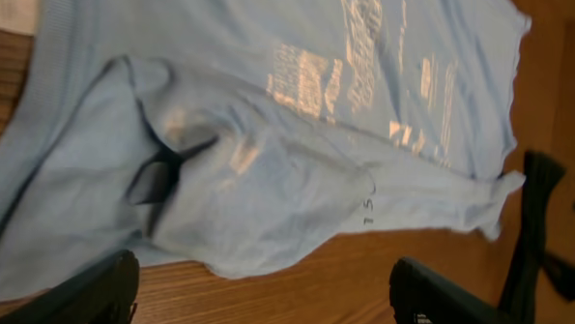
(1) Relative to the gripper, which way, left or right in the camera view, is the white label near (2, 1)'s sideways misalignment?
(1) left
(2) right
Solution: (1)
(2) Compared with the right side of the image, does the left side show less or more of the white label near (2, 1)?
(1) more
(2) less
Solution: (1)
